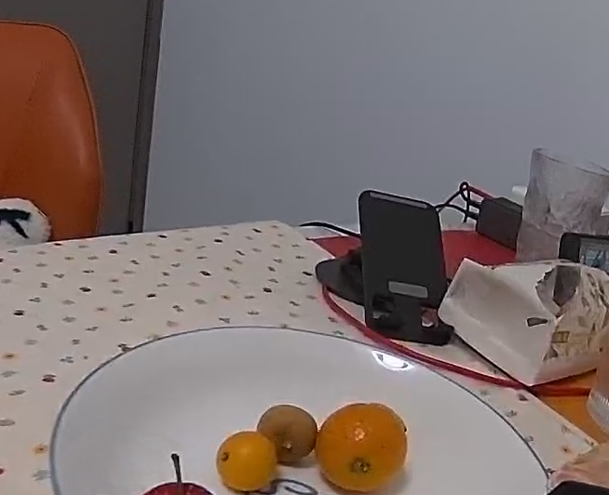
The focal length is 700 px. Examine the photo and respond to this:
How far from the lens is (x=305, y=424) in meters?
0.30

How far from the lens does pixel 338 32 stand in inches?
49.64

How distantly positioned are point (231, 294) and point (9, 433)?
21.0 centimetres

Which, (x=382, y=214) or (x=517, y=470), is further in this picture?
(x=382, y=214)

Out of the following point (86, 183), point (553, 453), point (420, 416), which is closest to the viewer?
point (420, 416)

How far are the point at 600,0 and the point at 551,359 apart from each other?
2.127 feet

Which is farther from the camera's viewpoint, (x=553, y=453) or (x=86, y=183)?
(x=86, y=183)

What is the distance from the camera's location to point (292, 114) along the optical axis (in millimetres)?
1388

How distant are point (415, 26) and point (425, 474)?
94.8cm

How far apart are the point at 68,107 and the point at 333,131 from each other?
0.68 metres

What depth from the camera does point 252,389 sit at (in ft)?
1.09

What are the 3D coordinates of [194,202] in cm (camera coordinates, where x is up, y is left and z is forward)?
(11.4, 27.1, 170.5)

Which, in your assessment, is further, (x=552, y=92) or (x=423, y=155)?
(x=423, y=155)

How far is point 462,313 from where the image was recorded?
0.46 meters

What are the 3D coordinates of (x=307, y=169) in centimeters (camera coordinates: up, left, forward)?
(15.3, -0.8, 136.5)

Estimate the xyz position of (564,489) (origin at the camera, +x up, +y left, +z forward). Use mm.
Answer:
(-59, -69, 163)

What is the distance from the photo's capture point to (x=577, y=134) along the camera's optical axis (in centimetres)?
90.7

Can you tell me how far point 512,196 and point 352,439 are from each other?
554mm

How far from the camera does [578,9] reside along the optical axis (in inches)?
34.50

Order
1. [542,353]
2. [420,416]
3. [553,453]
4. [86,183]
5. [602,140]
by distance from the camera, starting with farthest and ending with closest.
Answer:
[602,140] > [86,183] > [542,353] > [553,453] > [420,416]

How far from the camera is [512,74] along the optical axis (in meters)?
0.98

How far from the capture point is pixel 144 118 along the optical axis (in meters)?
1.84

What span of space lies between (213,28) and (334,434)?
1.44 metres
